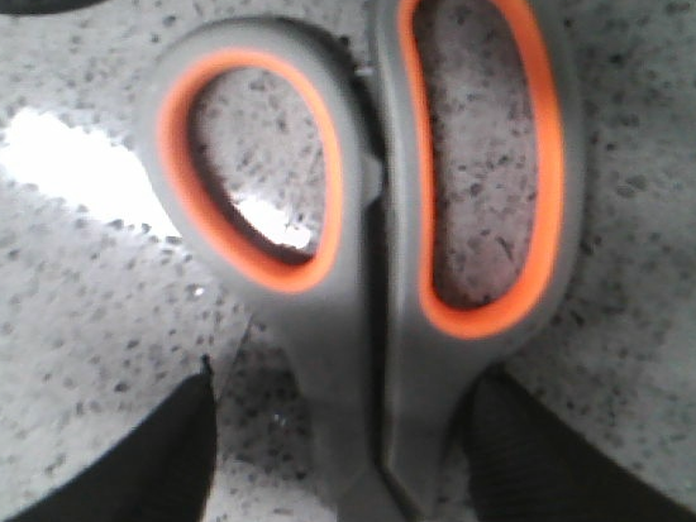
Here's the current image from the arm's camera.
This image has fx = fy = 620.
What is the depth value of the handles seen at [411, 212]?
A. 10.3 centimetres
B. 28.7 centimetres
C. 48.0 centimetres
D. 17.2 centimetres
A.
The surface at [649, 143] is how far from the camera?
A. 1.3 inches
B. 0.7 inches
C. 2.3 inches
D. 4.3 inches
D.
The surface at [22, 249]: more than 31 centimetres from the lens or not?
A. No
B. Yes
A.
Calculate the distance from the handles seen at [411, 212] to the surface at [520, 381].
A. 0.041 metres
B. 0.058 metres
A.
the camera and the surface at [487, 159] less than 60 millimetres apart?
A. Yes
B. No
B.
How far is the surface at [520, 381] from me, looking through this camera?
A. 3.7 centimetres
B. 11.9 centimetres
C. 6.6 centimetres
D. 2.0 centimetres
B.
